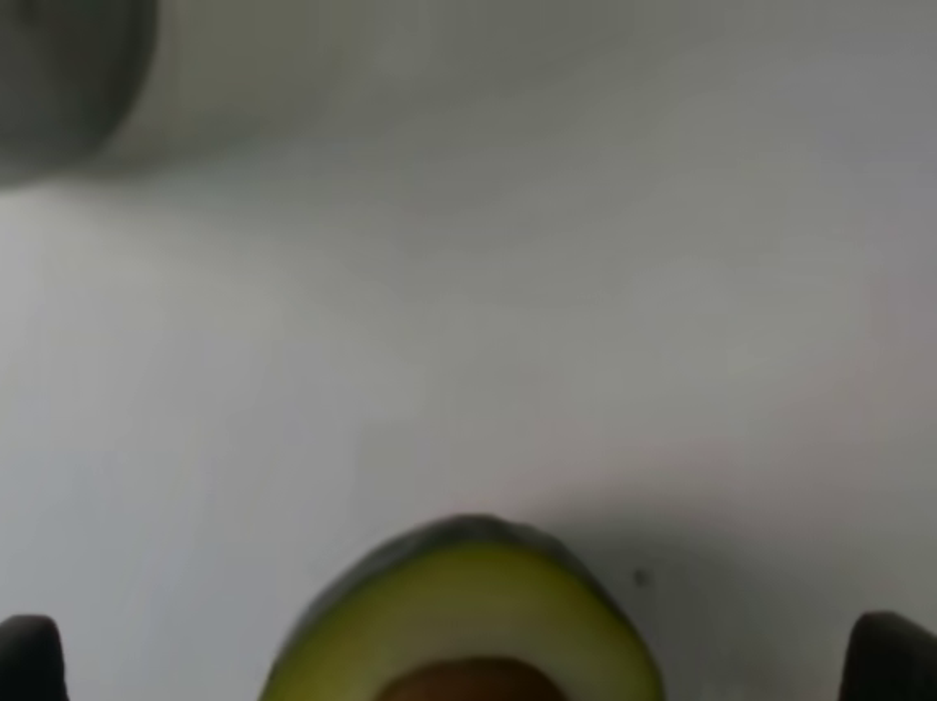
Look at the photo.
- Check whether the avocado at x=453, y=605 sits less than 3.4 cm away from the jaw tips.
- yes
